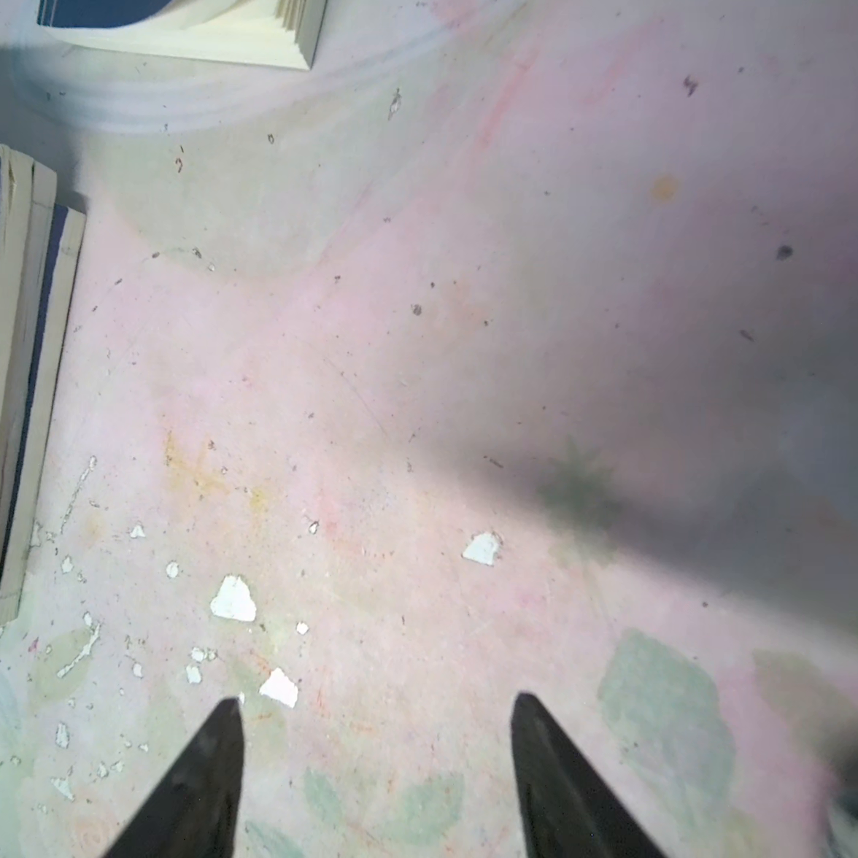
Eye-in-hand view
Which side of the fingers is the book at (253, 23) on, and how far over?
Close to 4.0 cm left.
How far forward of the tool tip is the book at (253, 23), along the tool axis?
About 13.6 cm, forward only.
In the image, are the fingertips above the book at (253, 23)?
No.
